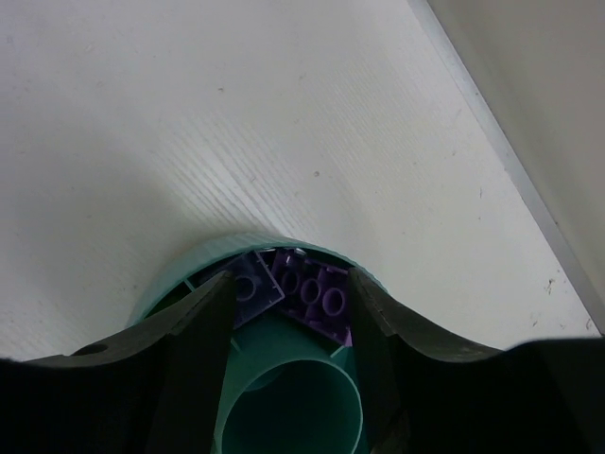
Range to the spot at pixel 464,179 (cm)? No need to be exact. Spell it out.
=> Thirty-two centimetres
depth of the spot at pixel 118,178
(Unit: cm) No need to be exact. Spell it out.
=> Twenty-three centimetres
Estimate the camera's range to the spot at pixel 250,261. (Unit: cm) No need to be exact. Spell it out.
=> Eighteen centimetres
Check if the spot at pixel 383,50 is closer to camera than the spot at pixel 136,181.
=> No
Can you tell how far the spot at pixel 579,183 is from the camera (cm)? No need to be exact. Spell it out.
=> Thirty-four centimetres
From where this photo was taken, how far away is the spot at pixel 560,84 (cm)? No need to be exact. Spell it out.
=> Twenty-nine centimetres
